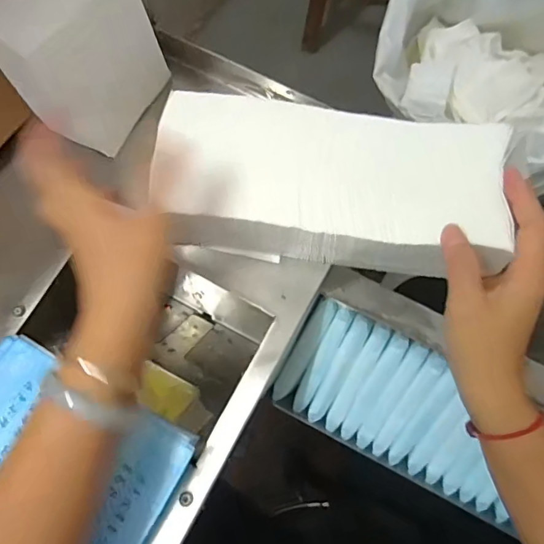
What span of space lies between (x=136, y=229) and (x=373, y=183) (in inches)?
6.64

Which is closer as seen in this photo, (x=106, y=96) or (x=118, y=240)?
(x=118, y=240)

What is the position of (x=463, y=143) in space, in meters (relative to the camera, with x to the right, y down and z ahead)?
(0.141, -0.095, 0.343)

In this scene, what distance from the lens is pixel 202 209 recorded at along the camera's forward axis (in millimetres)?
316

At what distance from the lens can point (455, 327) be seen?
29.9 cm

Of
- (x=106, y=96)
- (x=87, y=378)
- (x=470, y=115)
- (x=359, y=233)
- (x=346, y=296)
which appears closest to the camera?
(x=87, y=378)

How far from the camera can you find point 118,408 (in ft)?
0.859

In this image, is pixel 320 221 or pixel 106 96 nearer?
pixel 320 221

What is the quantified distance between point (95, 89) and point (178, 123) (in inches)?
3.11

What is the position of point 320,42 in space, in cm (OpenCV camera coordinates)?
(13.1, -62.5, 126.9)

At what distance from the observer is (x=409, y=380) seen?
0.408 meters

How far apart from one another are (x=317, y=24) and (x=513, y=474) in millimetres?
1231

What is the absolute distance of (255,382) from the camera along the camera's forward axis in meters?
0.358

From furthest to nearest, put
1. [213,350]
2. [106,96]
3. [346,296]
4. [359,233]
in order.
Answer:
[213,350]
[346,296]
[106,96]
[359,233]

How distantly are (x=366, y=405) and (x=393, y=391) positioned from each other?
29 millimetres

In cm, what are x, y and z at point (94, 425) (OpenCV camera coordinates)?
(-9.5, 8.2, 24.9)

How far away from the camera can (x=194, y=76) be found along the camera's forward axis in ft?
1.455

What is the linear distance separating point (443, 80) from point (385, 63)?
10.7cm

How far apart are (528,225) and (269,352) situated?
20.2 cm

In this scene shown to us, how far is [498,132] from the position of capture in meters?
0.342

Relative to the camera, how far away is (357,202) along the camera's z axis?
1.082ft

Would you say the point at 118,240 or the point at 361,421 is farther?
the point at 361,421

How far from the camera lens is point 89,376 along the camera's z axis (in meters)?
0.250
